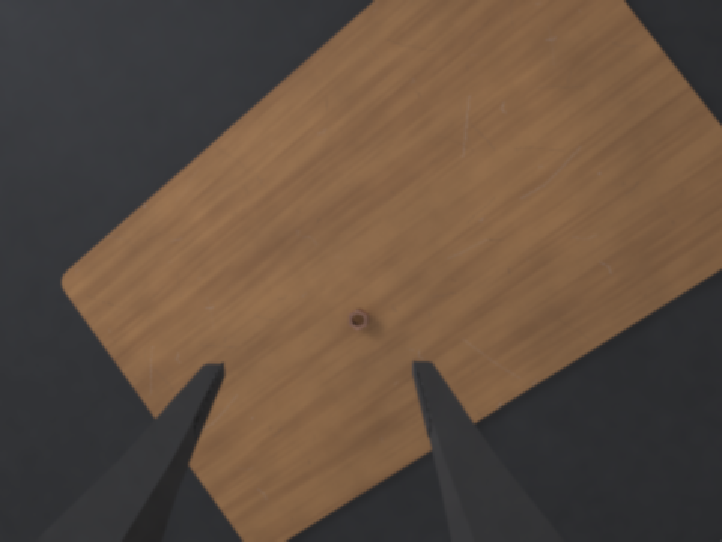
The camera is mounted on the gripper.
What's the range from the camera to the nut at column 358, row 325 (centimeters)? Return JSON. -> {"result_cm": 24.4}
How far from the point at column 582, row 143 is the nut at column 358, row 325 (centimeters)? Return JSON. -> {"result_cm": 14.2}
Compare the depth of the point at column 582, row 143 and the point at column 14, row 137; which is closer to the camera? Return JSON. -> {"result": "point at column 582, row 143"}
What depth does the camera see the point at column 448, row 539 at (centimeters)? Return JSON. -> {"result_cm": 25.6}
